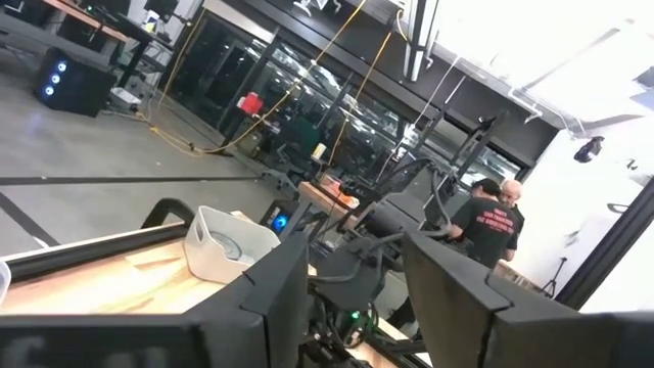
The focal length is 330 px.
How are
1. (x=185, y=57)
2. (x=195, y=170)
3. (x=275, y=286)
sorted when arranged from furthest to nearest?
1. (x=185, y=57)
2. (x=195, y=170)
3. (x=275, y=286)

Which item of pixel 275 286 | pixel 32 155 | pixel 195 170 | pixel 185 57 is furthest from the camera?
pixel 185 57

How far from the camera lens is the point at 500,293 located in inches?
2.53

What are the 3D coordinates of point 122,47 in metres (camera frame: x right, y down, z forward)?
(-2.150, -1.454, 3.404)

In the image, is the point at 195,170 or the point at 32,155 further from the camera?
the point at 195,170

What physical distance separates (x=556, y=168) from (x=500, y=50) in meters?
1.888

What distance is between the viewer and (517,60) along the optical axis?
3801 mm

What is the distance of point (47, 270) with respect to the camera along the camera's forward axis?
0.415m

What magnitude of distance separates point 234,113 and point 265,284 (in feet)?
16.894

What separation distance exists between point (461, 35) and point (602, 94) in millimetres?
1627

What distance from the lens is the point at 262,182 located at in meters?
4.982

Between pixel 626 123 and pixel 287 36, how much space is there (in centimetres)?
430.5

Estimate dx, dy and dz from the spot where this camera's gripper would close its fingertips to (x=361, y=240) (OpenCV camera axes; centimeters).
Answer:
(2.5, 3.8, 24.8)

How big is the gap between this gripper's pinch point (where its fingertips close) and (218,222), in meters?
0.645

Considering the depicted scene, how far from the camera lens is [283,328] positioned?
68 mm

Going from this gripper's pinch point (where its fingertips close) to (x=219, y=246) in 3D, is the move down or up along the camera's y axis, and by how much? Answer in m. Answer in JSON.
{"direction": "down", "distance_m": 0.087}

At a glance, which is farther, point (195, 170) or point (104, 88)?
point (195, 170)

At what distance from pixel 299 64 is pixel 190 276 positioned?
462.7 centimetres

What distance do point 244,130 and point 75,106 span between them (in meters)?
2.136

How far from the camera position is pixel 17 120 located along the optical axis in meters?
2.464

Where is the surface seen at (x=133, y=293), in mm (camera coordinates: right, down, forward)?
(-282, 153, 473)

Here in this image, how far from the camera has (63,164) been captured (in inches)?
91.15

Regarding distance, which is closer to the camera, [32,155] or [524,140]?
[32,155]

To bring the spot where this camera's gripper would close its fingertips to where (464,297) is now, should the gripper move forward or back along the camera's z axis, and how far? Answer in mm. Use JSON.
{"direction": "back", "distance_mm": 42}

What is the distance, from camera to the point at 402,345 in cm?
74.4

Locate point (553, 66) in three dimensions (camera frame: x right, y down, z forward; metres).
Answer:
(2.421, -1.301, 3.534)

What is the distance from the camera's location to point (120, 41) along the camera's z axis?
331.0 centimetres
